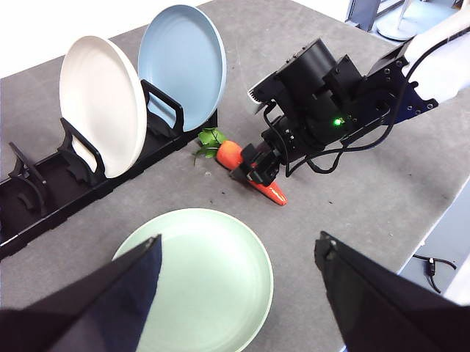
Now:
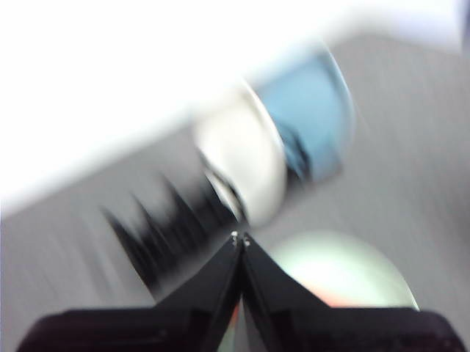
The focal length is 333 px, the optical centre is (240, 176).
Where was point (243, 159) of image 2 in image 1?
[96, 93]
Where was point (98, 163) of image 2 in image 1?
out of view
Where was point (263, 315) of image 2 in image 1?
on the gripper
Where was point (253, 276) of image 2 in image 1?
on the gripper
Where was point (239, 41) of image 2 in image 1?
out of view
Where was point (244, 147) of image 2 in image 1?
[95, 77]
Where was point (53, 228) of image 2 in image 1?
out of view
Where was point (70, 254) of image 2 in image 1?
out of view
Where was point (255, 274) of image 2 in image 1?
on the gripper
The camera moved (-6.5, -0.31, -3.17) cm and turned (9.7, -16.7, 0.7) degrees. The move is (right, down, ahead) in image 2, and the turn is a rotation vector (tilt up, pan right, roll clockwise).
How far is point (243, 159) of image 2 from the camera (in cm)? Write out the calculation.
Same point in image 1: (96, 93)
Lens distortion: small
With the camera's turn undone = (96, 93) rotated by (-9.7, 16.7, -0.7) degrees = (203, 156)
Disparity in x = 203 - 243 = -40 px
Pixels from centre = 203 - 240 = -37 px
Depth = (focal length · move right - pixels from centre · move ahead) / disparity = (333 · (-6.5) - (-37) · (-3.17)) / (-40) = (-2164.5 - 117.29) / (-40) = -2281.79 / (-40) = 57.0 cm
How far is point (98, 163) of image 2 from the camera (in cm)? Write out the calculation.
Same point in image 1: out of view, so can't triangulate
Depth by eye ≈ 77.9 cm
